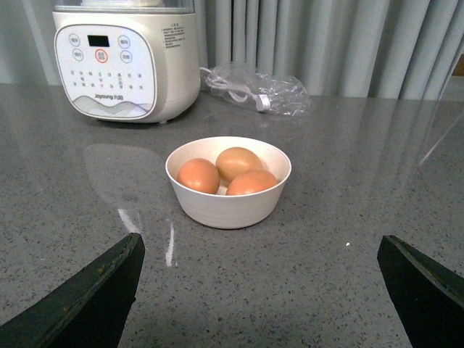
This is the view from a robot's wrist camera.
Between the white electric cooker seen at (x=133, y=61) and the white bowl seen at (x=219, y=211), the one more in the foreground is the white bowl.
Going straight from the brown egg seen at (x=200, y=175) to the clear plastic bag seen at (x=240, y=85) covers 40.1 centimetres.
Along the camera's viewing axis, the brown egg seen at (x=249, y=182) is 25.3 centimetres out.
